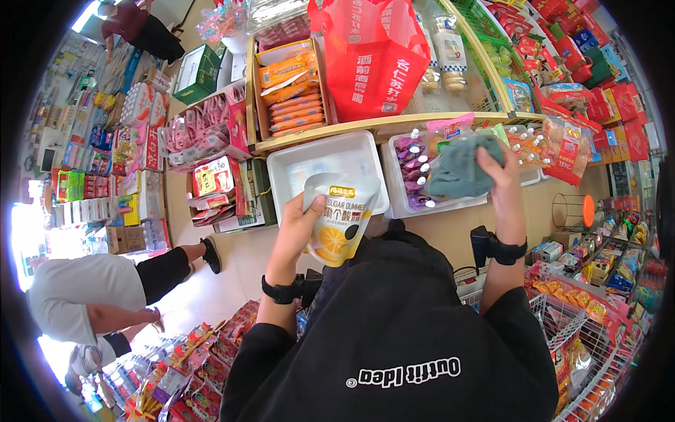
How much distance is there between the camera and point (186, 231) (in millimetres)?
1264

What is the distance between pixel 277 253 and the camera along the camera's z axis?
1.011 ft

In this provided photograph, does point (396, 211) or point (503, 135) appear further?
point (396, 211)

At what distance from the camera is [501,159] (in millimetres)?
234

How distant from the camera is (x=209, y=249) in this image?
126.9cm

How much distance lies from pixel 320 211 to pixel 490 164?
0.25 m

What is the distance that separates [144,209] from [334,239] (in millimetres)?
1591

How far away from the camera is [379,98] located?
53.5cm

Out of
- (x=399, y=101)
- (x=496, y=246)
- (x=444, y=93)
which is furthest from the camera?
(x=444, y=93)

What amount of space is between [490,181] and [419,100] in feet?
1.53

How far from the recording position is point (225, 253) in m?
1.30

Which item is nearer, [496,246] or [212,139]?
[496,246]

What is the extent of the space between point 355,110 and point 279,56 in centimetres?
30.9

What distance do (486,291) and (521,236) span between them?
4.99 inches

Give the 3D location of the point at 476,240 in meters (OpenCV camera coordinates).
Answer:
(0.215, 0.051, 0.304)

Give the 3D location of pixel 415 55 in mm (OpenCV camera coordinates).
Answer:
(138, -300, 327)

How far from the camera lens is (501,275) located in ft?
0.92

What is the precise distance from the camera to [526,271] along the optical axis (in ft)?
2.69

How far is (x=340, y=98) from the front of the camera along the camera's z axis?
57.6cm

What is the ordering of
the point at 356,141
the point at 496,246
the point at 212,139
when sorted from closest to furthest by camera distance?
the point at 496,246
the point at 212,139
the point at 356,141

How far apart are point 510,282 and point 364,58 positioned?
499 millimetres

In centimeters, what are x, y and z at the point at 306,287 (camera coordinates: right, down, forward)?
(-6.4, 13.1, 34.4)

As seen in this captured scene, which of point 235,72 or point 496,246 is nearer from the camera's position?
point 496,246
